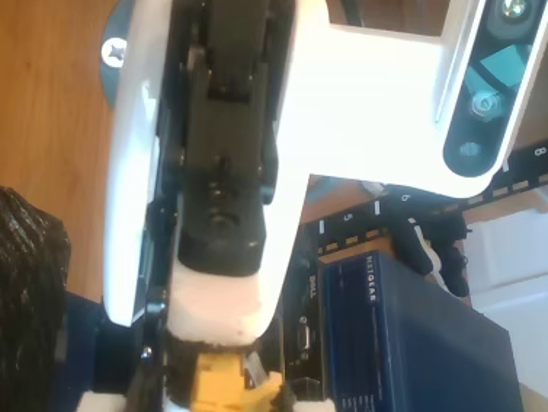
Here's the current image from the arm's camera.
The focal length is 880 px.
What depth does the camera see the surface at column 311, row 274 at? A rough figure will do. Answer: The depth of the surface at column 311, row 274 is 24 in.
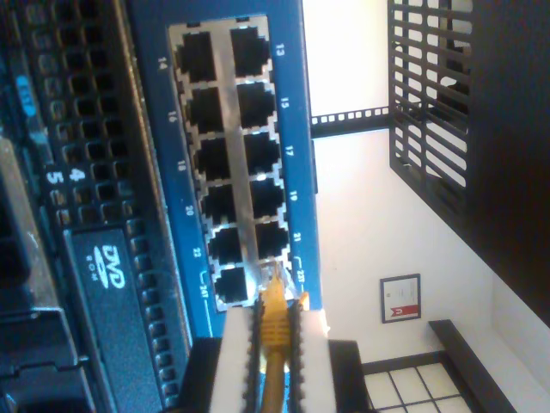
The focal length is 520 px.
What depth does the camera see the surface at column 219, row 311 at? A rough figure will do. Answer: The depth of the surface at column 219, row 311 is 7 in.
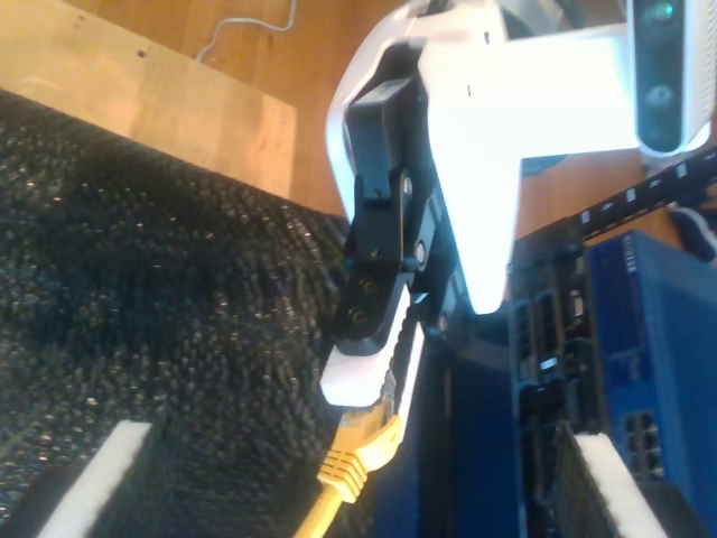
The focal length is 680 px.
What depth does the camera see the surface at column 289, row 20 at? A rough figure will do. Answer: The depth of the surface at column 289, row 20 is 84 in.
